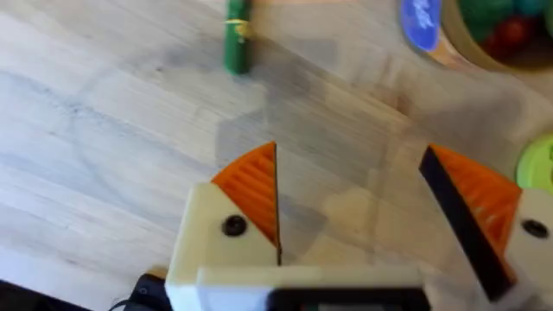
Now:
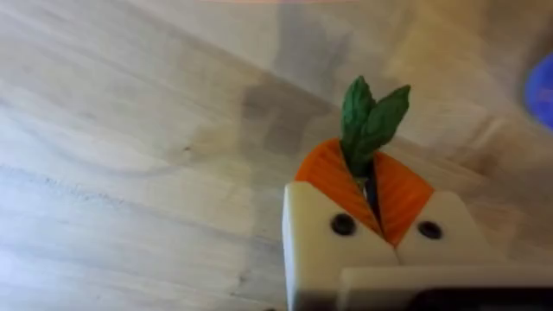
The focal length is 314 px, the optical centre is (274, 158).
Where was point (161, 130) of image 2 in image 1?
[143, 53]
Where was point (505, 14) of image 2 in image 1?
out of view
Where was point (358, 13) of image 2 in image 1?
out of view
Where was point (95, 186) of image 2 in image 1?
[84, 99]
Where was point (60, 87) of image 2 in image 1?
[75, 15]
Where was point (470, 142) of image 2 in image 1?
[382, 79]
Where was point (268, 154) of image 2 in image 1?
[224, 79]
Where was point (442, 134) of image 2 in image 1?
[359, 70]
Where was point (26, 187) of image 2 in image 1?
[28, 96]
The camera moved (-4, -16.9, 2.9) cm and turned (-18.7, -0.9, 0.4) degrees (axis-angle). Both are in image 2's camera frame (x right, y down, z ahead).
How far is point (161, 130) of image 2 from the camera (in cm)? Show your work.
In image 1: (143, 53)
Lens distortion: small
Without the rotation = (143, 53) rotated by (18.7, 0.9, -0.4) degrees = (123, -78)
Parallax in y = -78 - 130 = -208 px
Pixels from centre = -78 - 158 = -236 px
Depth = (focal length * move down - pixels from centre * move ahead) / parallax = (314 * (-16.9) - (-236) * 2.9) / (-208) = (-5306.6 - (-684.4)) / (-208) = -4622.2 / (-208) = 22.2 cm
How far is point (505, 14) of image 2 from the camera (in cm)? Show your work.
In image 1: out of view, so can't triangulate
Estimated depth ≈ 20.3 cm
